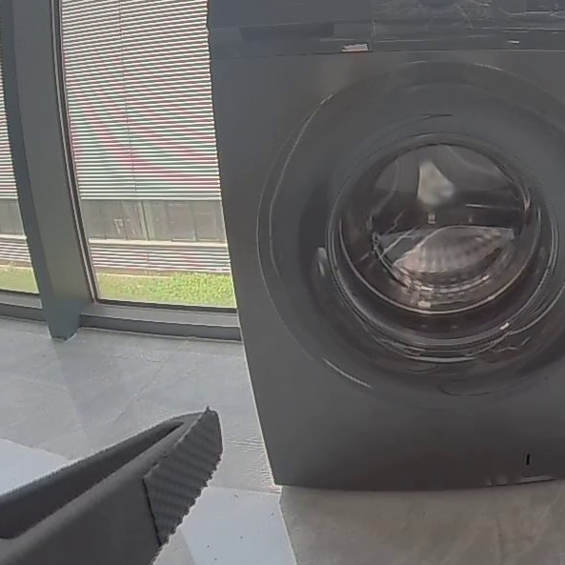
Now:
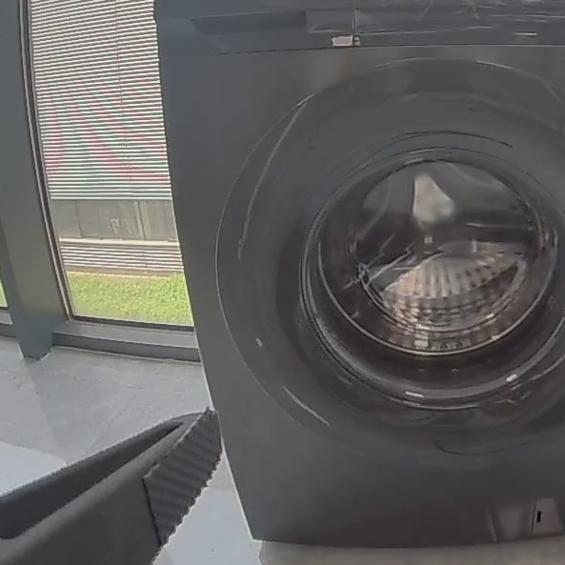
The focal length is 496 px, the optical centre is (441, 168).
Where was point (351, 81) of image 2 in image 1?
[369, 79]
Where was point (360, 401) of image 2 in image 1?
[374, 350]
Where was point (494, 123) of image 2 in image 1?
[486, 113]
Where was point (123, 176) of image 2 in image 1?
[150, 168]
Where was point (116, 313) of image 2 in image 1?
[139, 297]
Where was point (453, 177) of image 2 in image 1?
[452, 163]
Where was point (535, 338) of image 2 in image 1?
[523, 296]
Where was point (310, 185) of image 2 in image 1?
[335, 164]
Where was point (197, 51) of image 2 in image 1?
[243, 54]
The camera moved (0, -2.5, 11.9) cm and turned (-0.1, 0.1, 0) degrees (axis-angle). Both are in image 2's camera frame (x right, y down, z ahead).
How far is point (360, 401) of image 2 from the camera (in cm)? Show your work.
Same point in image 1: (374, 350)
Lens distortion: too large to triangulate
Depth by eye ≈ 57.3 cm
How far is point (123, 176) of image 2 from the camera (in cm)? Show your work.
Same point in image 1: (150, 168)
Lens distortion: too large to triangulate
Depth by eye ≈ 111.9 cm
